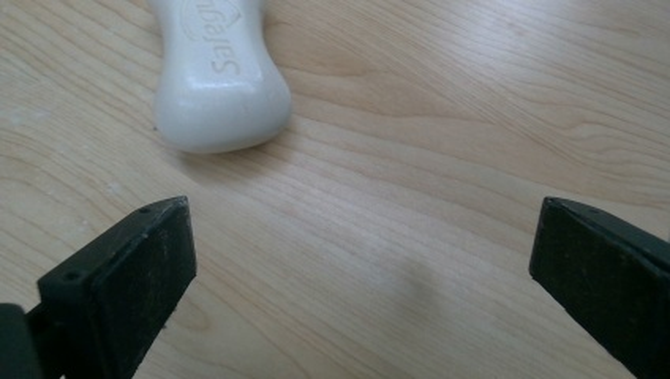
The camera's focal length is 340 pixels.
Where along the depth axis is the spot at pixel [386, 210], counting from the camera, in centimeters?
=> Depth: 14.1 cm.
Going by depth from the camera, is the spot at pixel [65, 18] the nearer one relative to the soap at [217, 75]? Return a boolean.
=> false
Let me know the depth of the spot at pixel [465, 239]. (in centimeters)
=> Roughly 14.0 cm.
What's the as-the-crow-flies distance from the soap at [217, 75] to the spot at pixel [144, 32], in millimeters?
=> Roughly 72 mm in a straight line.
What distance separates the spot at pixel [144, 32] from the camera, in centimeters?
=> Looks like 16.3 cm.
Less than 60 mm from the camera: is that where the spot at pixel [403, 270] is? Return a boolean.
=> false
